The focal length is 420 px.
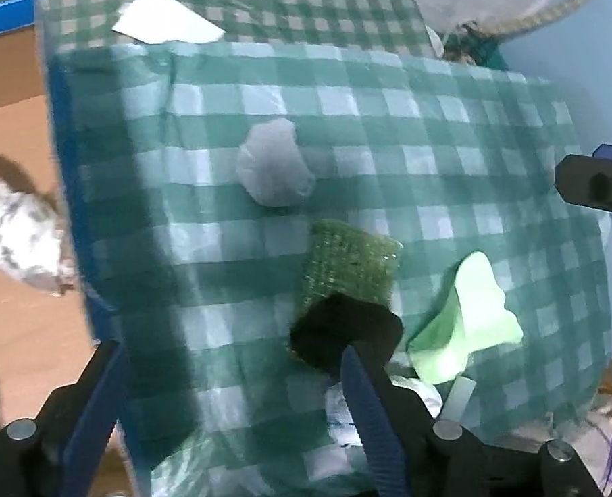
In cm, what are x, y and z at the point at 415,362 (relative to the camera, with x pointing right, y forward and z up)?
(8.7, 30.7, -8.8)

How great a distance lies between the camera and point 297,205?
1.059 ft

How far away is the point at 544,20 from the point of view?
1.03 meters

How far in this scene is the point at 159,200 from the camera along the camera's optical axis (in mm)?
286

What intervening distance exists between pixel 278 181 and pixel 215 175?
0.175 ft

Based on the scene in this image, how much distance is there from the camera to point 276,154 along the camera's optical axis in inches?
11.34

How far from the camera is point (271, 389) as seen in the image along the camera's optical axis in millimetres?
287

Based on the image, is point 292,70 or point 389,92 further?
point 389,92

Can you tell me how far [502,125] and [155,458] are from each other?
1.558 feet

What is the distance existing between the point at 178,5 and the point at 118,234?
0.62m

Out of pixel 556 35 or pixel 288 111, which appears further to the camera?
pixel 556 35

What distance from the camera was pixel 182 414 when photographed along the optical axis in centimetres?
26.2

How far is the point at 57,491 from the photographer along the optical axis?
56mm

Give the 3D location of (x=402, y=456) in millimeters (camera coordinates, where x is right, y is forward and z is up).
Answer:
(21, 73, -41)

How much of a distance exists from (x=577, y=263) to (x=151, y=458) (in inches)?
19.48

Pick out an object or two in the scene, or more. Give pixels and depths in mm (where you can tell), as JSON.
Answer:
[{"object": "green checked tablecloth", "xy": [404, 136], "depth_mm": 374}, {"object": "green mesh scrubber", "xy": [347, 266]}, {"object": "grey balled cloth", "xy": [274, 163], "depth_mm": 286}, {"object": "light green cloth", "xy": [472, 319]}]

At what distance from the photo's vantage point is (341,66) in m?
0.37

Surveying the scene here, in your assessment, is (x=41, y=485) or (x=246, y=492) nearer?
(x=41, y=485)
